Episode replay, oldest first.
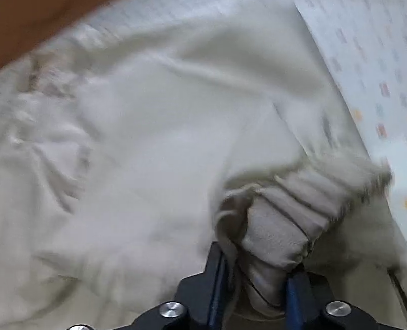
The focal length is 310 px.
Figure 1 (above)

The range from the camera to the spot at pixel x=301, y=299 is 8.1 centimeters.
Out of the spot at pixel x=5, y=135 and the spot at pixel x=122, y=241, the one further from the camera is the spot at pixel x=5, y=135.
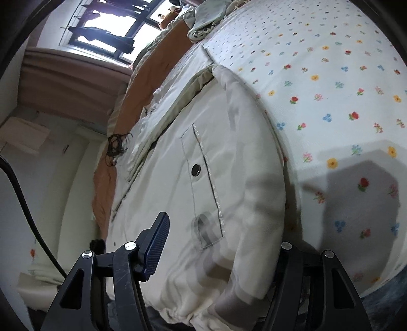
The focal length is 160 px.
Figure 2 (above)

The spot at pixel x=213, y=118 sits 17.2 centimeters from the camera.
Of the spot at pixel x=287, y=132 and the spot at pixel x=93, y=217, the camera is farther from the spot at pixel x=93, y=217.
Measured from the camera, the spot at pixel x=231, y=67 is 19.2 centimeters away.
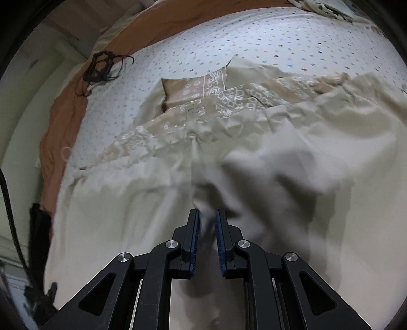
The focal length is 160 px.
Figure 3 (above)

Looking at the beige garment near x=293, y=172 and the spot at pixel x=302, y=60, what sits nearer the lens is the beige garment near x=293, y=172.
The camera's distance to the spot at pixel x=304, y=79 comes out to 11.9 centimeters.
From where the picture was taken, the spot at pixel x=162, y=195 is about 14.2 centimeters away.
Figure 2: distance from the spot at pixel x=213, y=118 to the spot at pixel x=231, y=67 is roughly 10.2 centimeters
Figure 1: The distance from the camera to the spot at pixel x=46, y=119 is 35.8 centimeters.
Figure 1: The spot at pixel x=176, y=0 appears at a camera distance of 40.0 centimeters.
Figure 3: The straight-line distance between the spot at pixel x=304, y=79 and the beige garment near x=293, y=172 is 10.8 centimeters.
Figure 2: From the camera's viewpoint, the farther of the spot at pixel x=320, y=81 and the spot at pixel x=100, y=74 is the spot at pixel x=100, y=74.
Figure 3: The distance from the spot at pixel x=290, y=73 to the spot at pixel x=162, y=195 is 19.0 centimeters.
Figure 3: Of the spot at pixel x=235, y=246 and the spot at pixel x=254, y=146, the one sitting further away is the spot at pixel x=254, y=146.
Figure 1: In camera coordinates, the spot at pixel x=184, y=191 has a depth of 22.6 centimeters.
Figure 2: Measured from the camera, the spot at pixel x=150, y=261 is 7.2 centimeters away.
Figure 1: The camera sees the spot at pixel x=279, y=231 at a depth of 10.3 centimeters.
